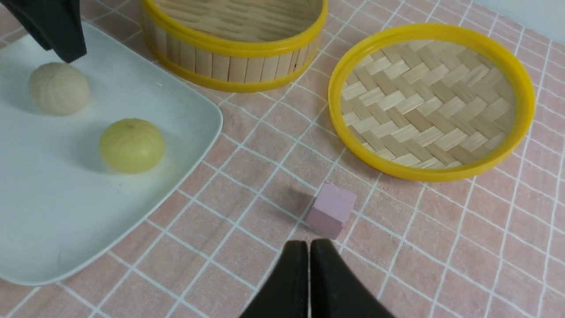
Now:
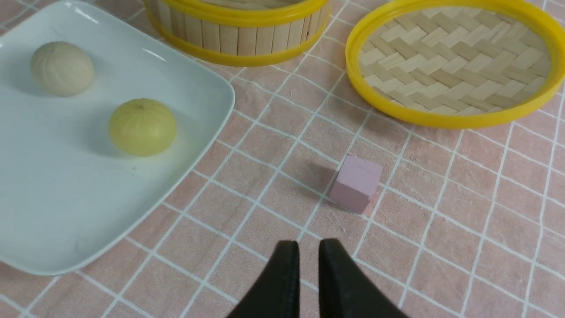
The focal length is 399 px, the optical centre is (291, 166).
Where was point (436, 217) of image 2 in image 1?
[404, 245]
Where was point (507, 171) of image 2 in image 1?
[472, 205]
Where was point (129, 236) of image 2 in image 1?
[111, 250]
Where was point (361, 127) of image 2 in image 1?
[339, 156]
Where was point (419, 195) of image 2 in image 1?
[390, 224]
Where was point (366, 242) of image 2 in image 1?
hidden
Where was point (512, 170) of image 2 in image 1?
[477, 204]
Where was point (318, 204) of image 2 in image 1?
[294, 228]
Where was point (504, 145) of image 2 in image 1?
[471, 180]
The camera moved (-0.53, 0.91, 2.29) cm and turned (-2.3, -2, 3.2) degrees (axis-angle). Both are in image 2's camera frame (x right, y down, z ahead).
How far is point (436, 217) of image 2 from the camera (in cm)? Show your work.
In image 1: (404, 245)
Lens distortion: small
Without the rotation = (404, 245) rotated by (2.3, 2, -3.2) degrees = (422, 222)
Disparity in x = 422 - 436 = -14 px
Pixels from centre = 422 - 291 = 131 px
Depth = (focal length · move right - pixels from centre · move ahead) / disparity = (399 · (-0.53) - 131 · 2.29) / (-14) = (-211.47 - 299.99) / (-14) = -511.46 / (-14) = 36.5 cm
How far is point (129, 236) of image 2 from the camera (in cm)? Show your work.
In image 1: (111, 250)
Lens distortion: small
Without the rotation = (111, 250) rotated by (2.3, 2, -3.2) degrees = (133, 242)
Disparity in y = 242 - 236 = 6 px, too small to triangulate
Estimated depth ≈ 33.0 cm
